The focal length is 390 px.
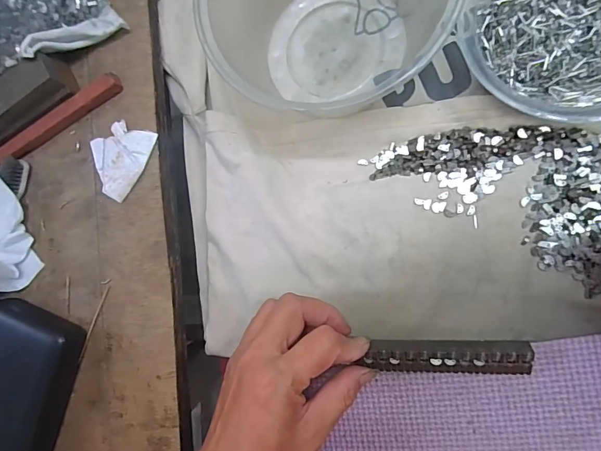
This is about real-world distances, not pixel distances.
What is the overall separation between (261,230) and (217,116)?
86 mm

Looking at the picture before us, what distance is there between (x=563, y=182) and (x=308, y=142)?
0.16 meters

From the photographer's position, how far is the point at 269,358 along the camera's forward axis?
0.695 ft

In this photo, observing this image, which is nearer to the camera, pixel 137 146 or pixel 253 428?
pixel 253 428

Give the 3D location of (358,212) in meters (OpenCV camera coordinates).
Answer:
(0.038, -0.009, 0.265)

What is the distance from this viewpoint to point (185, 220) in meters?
0.29

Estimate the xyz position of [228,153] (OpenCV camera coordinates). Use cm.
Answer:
(-5.1, -5.0, 26.5)

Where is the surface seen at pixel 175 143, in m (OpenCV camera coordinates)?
(-0.096, -0.062, 0.286)

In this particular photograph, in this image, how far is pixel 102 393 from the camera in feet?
0.85

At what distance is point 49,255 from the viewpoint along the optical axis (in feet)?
0.89

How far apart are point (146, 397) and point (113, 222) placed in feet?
0.41

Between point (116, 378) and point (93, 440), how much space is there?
0.05 meters

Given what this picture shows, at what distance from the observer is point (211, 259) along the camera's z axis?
0.28 metres

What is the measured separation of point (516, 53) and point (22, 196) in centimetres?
34.4

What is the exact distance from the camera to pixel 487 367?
0.787 feet

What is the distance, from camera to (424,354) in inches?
9.55

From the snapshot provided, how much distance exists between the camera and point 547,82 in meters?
0.23

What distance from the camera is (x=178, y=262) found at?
0.888ft

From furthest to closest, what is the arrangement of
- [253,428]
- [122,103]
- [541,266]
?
[122,103] → [541,266] → [253,428]

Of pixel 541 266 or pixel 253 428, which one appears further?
pixel 541 266

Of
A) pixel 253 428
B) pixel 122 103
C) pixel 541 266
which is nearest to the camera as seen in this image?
pixel 253 428

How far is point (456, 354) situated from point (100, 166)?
10.36 inches
